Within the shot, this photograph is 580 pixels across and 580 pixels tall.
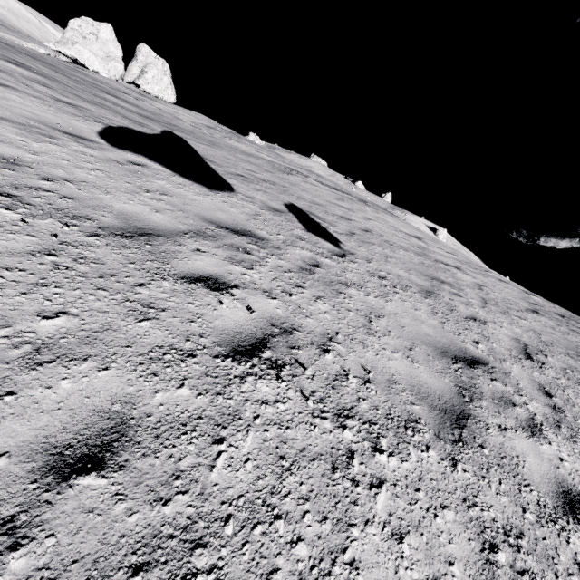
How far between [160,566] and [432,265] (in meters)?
10.1

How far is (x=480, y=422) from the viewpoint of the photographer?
311 cm

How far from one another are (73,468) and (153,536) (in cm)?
51

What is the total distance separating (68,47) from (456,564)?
161ft

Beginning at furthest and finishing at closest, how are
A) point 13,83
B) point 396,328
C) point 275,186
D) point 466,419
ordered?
point 275,186 → point 13,83 → point 396,328 → point 466,419

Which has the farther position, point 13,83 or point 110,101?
point 110,101

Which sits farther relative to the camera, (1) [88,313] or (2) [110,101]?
(2) [110,101]

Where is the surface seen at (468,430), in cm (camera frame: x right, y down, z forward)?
(180, 141, 292)

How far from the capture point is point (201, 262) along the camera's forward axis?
3.60 m

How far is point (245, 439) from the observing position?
6.19ft

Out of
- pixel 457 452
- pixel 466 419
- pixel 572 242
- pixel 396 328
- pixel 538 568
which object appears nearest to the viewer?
pixel 572 242

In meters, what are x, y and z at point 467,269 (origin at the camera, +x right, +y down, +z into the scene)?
(7.22, -0.83, 11.82)

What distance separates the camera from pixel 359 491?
190cm

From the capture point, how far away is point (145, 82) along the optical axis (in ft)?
144

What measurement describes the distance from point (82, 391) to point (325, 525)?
1.63 meters

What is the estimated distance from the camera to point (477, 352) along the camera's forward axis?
15.5 ft

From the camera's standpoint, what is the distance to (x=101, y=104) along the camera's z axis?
9.84 meters

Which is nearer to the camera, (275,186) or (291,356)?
(291,356)

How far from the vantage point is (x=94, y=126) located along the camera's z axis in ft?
22.5

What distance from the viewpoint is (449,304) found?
6484mm

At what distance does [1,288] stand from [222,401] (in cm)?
180

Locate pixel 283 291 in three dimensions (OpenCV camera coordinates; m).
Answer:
(-0.09, 0.02, 3.84)

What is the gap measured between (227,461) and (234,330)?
4.04 ft
